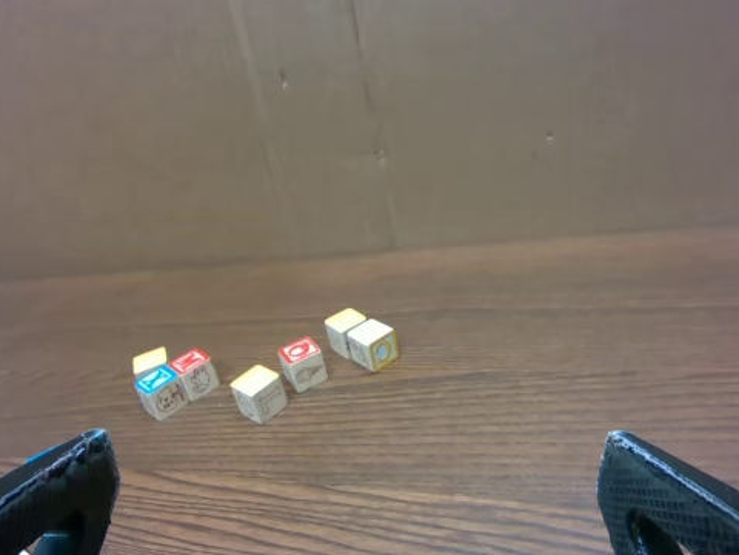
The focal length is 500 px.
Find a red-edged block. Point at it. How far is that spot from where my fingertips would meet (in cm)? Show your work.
Where the fingertips would meet: at (353, 459), depth ≈ 9.5 cm
Red-edged block: at (193, 367), depth ≈ 43.7 cm
Ahead = object depth - fingertip depth = 43.7 - 9.5 = 34.2 cm
Right of the fingertips ≈ -14.1 cm
Down from the fingertips ≈ 4.6 cm
Distance = √(ahead² + right² + down²) = √(34.2² + (-14.1)² + 4.6²) = 37.3 cm
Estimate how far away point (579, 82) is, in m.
0.51
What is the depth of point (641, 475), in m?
0.08
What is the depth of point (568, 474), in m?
0.30
